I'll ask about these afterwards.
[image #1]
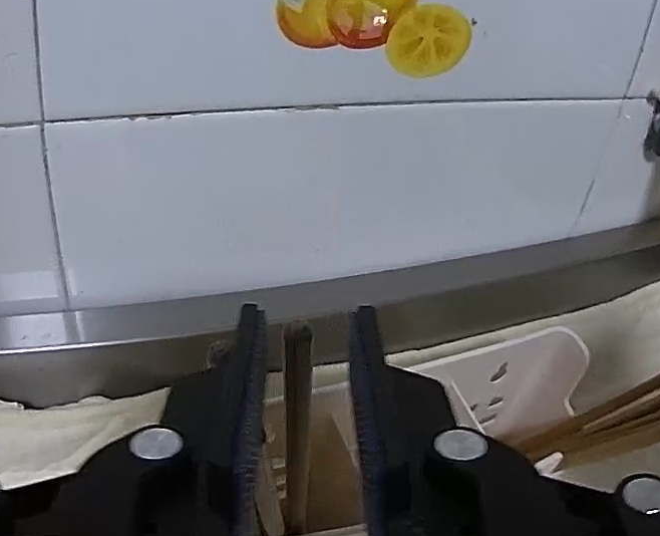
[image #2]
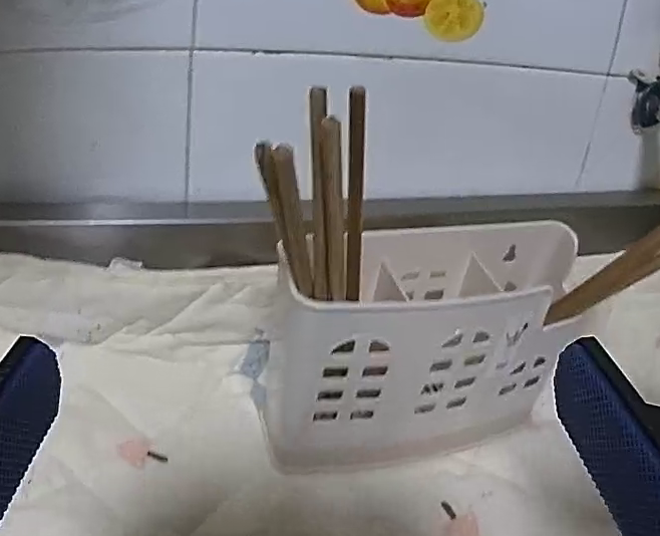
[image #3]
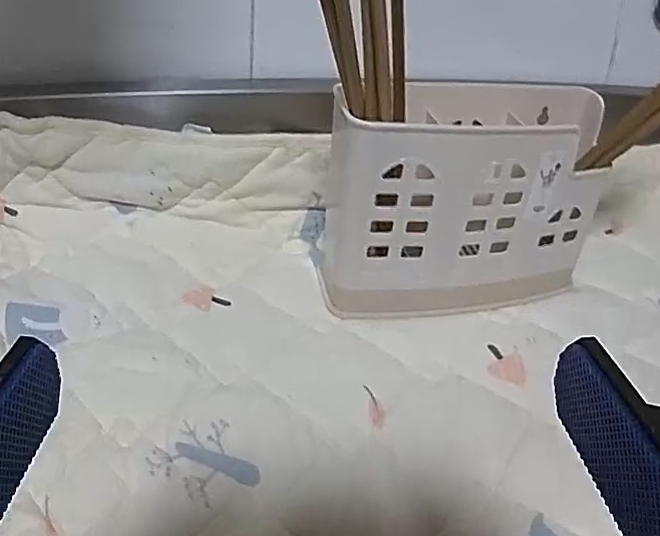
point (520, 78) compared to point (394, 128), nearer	point (394, 128)
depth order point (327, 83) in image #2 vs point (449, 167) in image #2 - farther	point (449, 167) in image #2
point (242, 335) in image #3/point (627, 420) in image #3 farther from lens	point (242, 335) in image #3
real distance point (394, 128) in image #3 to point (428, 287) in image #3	0.123 metres
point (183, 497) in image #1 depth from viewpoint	0.080 metres
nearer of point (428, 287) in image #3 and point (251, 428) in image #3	point (251, 428) in image #3
